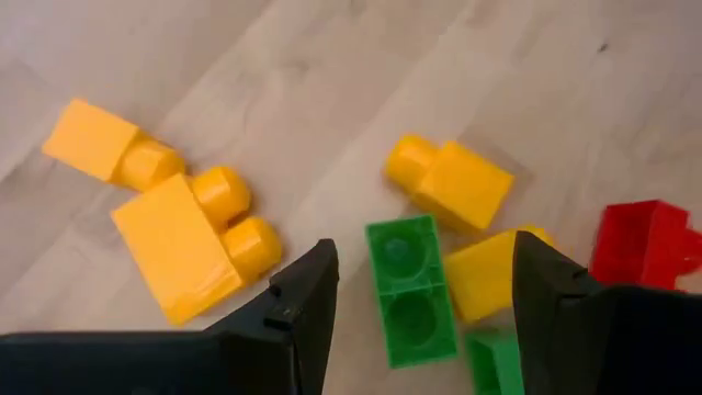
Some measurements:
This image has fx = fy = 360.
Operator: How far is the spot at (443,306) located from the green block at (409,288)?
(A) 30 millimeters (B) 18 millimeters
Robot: B
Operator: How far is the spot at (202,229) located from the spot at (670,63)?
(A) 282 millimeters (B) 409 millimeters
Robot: A
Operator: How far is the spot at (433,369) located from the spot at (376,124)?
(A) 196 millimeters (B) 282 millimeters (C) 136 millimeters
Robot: C
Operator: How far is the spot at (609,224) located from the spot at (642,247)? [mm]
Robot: 25 millimeters
